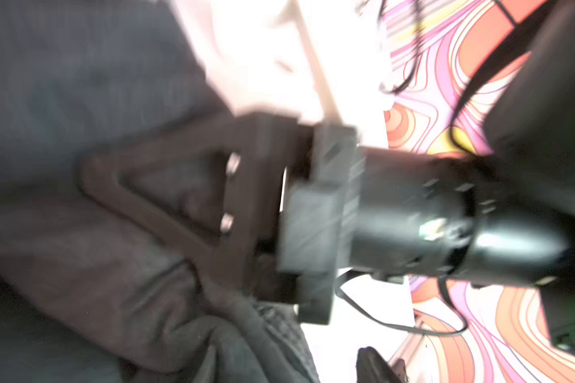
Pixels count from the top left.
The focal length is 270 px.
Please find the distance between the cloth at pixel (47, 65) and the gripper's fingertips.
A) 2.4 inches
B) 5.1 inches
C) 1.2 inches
B)

